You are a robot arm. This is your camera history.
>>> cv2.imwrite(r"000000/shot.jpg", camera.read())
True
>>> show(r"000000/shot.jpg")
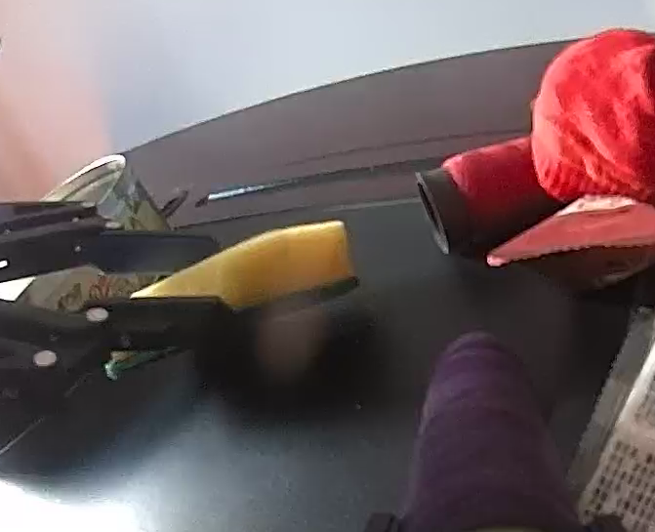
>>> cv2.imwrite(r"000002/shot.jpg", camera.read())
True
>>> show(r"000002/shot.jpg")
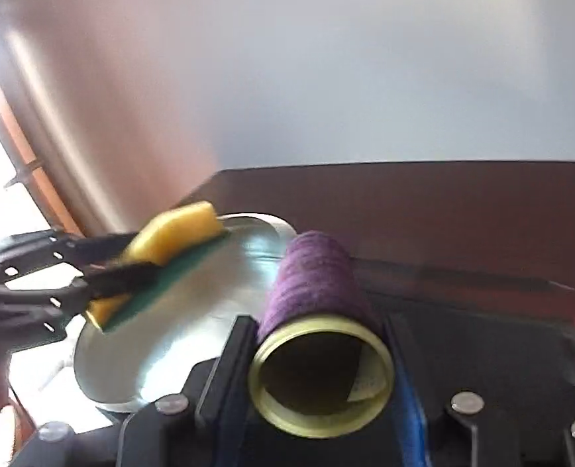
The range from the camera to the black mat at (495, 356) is 237 millimeters.
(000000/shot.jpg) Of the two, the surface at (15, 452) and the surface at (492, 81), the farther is the surface at (492, 81).
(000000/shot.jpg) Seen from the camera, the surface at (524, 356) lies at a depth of 194 millimeters.
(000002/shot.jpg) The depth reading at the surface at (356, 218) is 457 millimeters.
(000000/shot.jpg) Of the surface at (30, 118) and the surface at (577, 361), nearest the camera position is the surface at (577, 361).
